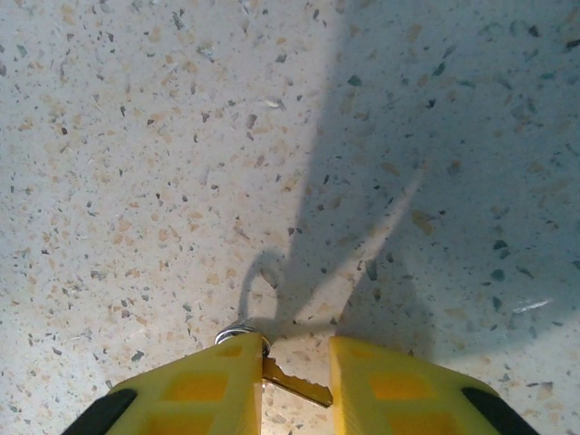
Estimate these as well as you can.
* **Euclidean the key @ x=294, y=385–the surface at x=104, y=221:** 7.3 cm
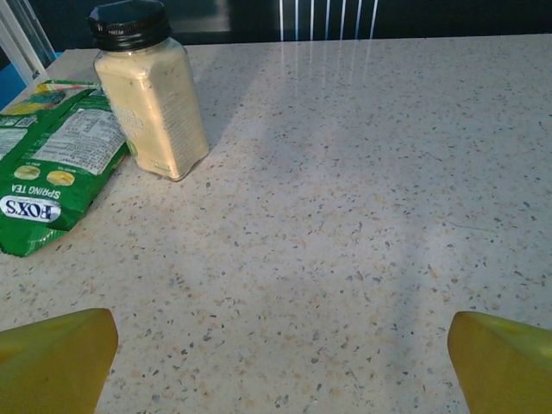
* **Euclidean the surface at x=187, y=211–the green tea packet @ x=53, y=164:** 10.1 cm
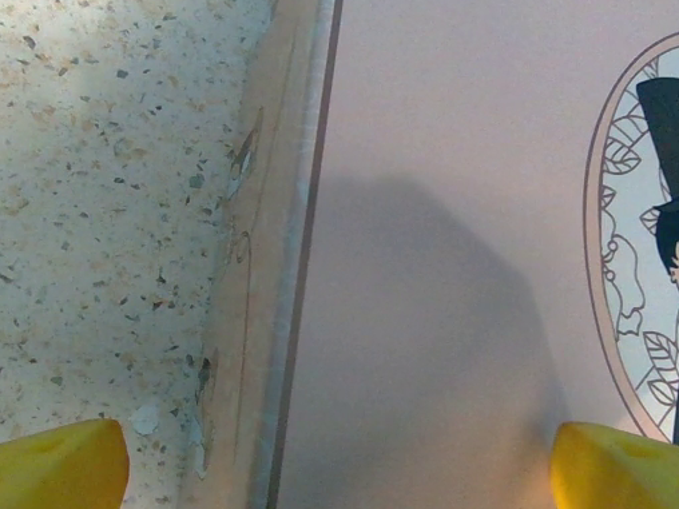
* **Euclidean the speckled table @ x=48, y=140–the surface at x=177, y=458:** 9.8 cm
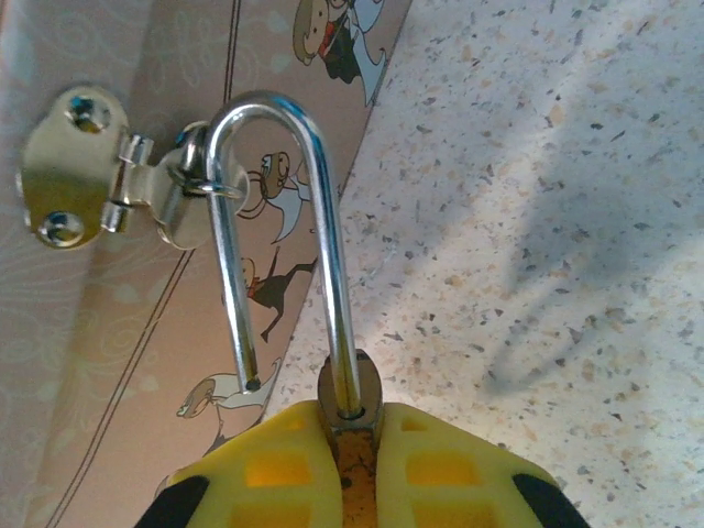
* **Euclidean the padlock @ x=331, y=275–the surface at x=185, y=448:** 7.7 cm
